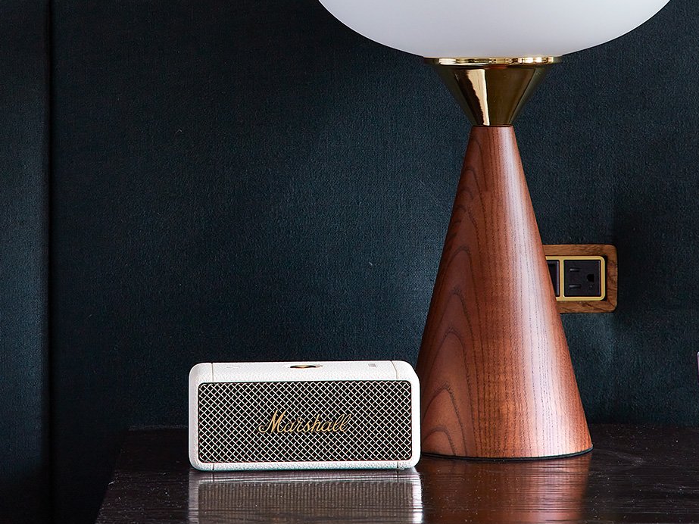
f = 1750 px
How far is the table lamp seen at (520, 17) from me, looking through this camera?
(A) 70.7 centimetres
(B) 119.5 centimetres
(B)
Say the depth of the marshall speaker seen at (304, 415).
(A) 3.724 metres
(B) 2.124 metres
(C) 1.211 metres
(C)
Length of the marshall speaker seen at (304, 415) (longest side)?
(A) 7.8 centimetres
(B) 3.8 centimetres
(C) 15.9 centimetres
(C)
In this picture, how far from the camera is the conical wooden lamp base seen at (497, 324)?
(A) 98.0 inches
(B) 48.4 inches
(B)
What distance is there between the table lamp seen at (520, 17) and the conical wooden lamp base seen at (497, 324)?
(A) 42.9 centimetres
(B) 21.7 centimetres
(B)
